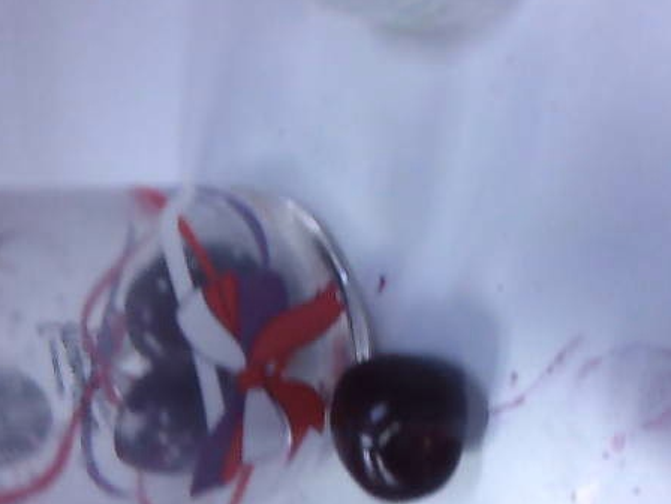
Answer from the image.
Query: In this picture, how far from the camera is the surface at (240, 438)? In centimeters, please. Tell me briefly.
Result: Seen from the camera, the surface at (240, 438) lies at a depth of 12.4cm.
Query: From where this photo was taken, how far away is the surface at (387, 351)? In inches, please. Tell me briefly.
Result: The surface at (387, 351) sits 5.8in from the camera.
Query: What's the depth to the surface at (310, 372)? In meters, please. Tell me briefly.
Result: The range from the camera to the surface at (310, 372) is 0.136m.
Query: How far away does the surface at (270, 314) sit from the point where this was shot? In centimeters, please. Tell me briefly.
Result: The surface at (270, 314) has a depth from the camera of 13.1cm.
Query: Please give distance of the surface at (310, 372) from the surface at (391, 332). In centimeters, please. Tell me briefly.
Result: The 3D distance between the surface at (310, 372) and the surface at (391, 332) comes to 2.2cm.
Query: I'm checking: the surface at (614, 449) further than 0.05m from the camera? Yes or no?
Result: yes
